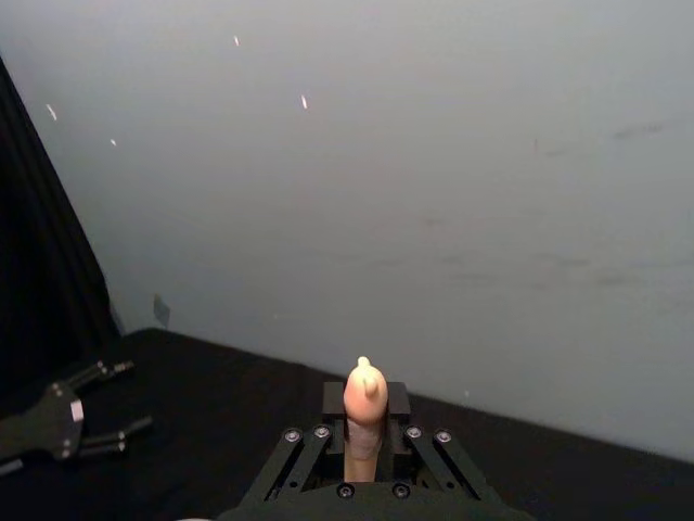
<question>Camera-to-spot at pixel column 273, row 150 range, in centimetres?</question>
<answer>About 52 centimetres.</answer>
<question>Say which is nearer to the lens: the spot at pixel column 36, row 262 or the spot at pixel column 76, row 467.</question>
<answer>The spot at pixel column 76, row 467.</answer>
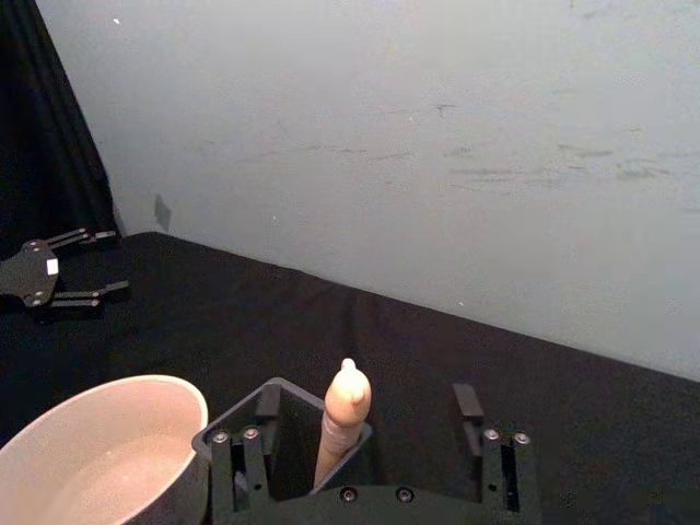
<question>Camera-to-spot at pixel column 518, row 191 range, in centimetres?</question>
<answer>About 39 centimetres.</answer>
<question>Say which is nearer to the lens: the spot at pixel column 256, row 277 or the spot at pixel column 279, row 329.</question>
<answer>The spot at pixel column 279, row 329.</answer>
